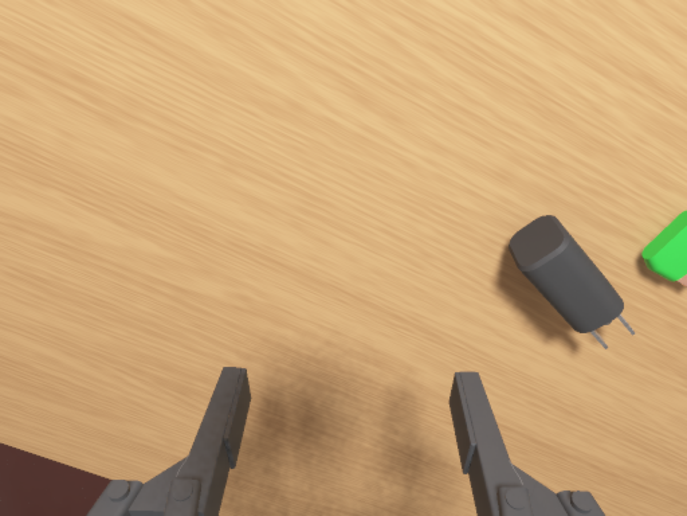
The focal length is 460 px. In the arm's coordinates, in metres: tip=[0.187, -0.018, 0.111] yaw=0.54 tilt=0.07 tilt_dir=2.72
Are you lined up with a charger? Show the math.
Charger: pixel (566, 276)
Going straight down, the gripper lands at: (359, 247)
Error right in the image ≈ 0.084 m
Error up in the image ≈ 0.008 m, ignoring height (the point only appears below the landing spot because of the viewpoint)
Image right, in the arm's axes = (cos(yaw), sin(yaw)) = (cos(0.54), sin(0.54)) = (0.858, 0.514)
Image up, in the arm's axes = (-sin(yaw), cos(yaw)) = (-0.514, 0.858)
Move = error right × image right + error up × image up = 0.084 × (0.858, 0.514) + 0.008 × (-0.514, 0.858) = (0.068, 0.050) m
Goal = tip + move = (0.187, -0.018) + (0.068, 0.050) = (0.255, 0.032) m
Distance to move = √(0.068² + 0.050²) = 0.084 m
Lined up (within 0.02 m)? 0.084 ≥ 0.02, so no
